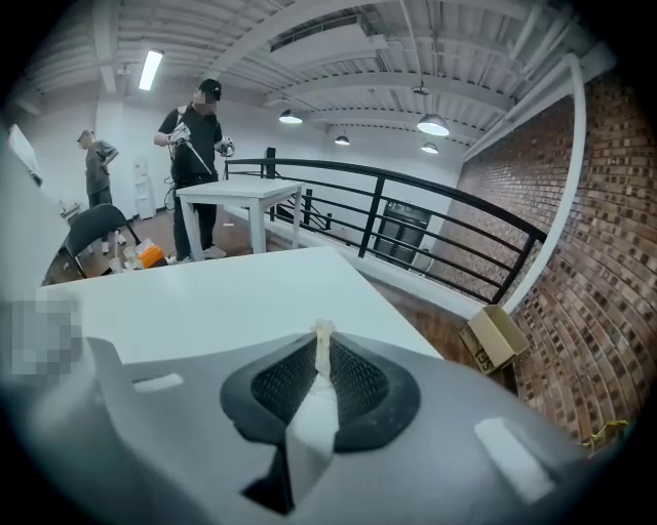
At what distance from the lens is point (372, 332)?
0.425 feet

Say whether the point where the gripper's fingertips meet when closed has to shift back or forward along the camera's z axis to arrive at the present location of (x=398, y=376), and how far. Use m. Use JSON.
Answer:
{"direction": "back", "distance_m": 0.050}

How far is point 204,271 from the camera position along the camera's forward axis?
6.36 inches

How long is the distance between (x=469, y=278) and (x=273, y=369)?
8.898 feet

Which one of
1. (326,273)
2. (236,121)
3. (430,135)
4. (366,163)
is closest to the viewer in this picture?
(326,273)

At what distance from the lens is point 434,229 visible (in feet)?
15.59

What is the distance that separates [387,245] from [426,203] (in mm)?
2218

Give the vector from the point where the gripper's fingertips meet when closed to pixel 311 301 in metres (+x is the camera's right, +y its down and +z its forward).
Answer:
(-0.009, -0.004, 0.046)

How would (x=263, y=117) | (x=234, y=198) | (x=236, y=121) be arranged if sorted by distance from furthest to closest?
(x=263, y=117) > (x=236, y=121) > (x=234, y=198)

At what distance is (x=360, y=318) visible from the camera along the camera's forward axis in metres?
0.14

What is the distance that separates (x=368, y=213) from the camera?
1.39m

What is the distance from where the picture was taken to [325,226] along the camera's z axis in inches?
224.27

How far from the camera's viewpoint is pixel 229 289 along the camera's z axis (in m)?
0.15

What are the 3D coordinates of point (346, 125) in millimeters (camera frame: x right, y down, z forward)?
(724, -4709, 4711)

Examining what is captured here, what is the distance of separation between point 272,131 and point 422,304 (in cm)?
512.4

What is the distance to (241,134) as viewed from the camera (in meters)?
3.00

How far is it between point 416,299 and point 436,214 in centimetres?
73.3

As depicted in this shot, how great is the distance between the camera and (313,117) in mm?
3805

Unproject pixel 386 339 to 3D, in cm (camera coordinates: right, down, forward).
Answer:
(5.4, 7.8, 12.4)

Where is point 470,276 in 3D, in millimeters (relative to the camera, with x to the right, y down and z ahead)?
(2074, 331, 1742)

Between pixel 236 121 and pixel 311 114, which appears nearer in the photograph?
pixel 236 121

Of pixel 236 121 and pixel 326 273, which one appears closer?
pixel 326 273

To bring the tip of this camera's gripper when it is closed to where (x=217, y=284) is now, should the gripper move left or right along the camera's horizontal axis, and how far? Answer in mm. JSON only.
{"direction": "left", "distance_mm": 115}

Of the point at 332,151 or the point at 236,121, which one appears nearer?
the point at 236,121

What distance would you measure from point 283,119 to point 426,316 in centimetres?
394.2

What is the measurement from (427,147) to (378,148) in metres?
1.94

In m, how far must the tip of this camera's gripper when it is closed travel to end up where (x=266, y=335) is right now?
0.04
